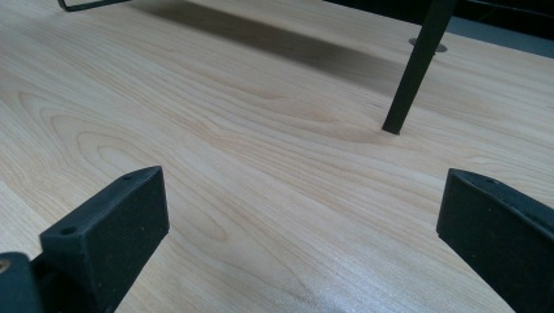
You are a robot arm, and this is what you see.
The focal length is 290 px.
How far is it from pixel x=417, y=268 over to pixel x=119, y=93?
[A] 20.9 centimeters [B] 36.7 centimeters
[A]
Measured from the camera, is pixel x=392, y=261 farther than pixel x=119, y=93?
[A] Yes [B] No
[B]
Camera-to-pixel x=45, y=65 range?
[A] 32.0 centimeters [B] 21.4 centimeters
[B]
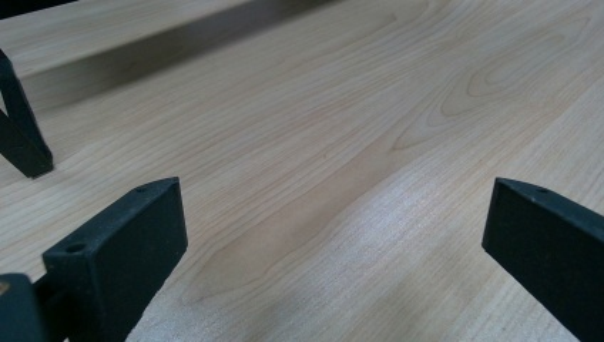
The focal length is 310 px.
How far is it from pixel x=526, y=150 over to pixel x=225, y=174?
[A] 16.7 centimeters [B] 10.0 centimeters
[A]
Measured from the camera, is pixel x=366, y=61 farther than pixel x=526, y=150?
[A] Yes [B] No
[A]
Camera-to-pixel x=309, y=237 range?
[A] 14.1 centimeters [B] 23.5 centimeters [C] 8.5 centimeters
[A]
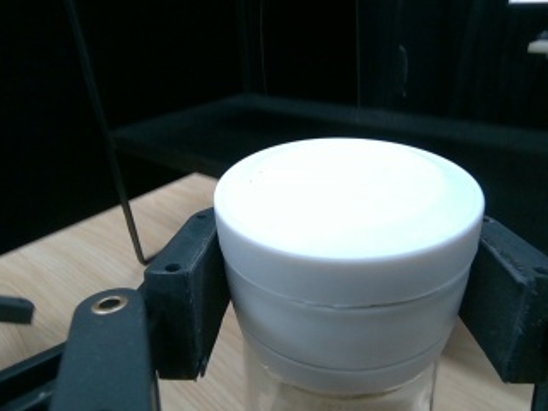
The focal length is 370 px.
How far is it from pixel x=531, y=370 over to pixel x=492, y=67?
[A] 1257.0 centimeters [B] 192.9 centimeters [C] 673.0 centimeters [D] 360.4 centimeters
[B]
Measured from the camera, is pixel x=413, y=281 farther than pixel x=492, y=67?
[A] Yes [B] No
[B]
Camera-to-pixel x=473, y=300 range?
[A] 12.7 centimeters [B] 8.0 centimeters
[B]
